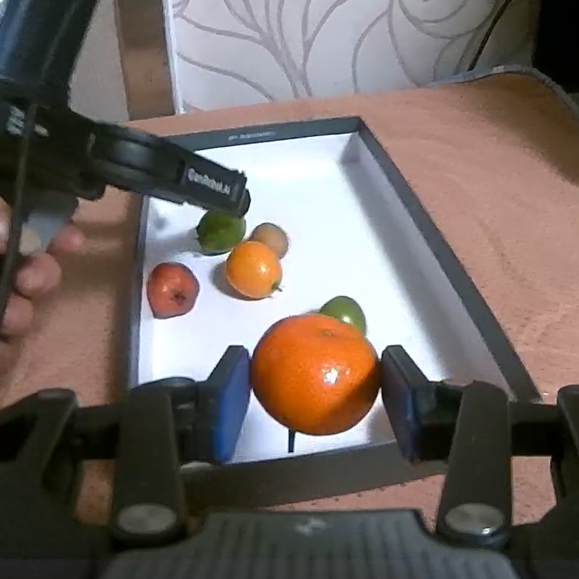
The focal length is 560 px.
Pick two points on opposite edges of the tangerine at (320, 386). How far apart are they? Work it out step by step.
True size ≈ 3.3 cm
Edges: (294, 316), (338, 433)
Size in the image = √((338 - 294)² + (433 - 316)²) = 125 px
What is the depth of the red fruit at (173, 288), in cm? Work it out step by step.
True size ≈ 3.2 cm
Edges: (173, 262), (173, 318)
Size in the image = 318 - 262 = 56 px
Distance from the camera = focal length × true size / size in the image = 560 × 3.2 / 56 = 32.0 cm
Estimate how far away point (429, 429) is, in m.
0.098
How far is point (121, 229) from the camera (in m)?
0.401
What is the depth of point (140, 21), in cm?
57.6
